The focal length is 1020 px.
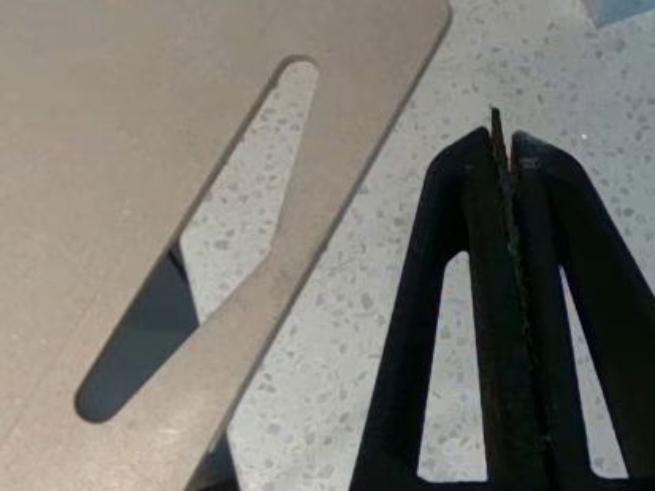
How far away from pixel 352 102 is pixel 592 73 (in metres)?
0.087

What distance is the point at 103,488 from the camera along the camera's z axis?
0.327 meters

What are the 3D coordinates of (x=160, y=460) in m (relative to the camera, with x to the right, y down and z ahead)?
(-0.051, 0.067, 0.328)

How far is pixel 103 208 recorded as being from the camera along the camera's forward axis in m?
0.363

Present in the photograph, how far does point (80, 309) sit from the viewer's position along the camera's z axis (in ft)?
1.148

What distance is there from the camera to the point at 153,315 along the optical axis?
346mm

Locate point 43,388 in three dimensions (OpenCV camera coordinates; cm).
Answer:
(-9.0, 4.6, 34.1)

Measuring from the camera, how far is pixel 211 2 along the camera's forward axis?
0.391m

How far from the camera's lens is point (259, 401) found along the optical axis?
0.331 metres

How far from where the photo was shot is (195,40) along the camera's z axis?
38.5cm

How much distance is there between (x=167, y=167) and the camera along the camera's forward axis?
0.366 metres

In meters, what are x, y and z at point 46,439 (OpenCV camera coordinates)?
(-0.088, 0.061, 0.335)

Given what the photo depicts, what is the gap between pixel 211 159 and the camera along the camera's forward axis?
36.5cm
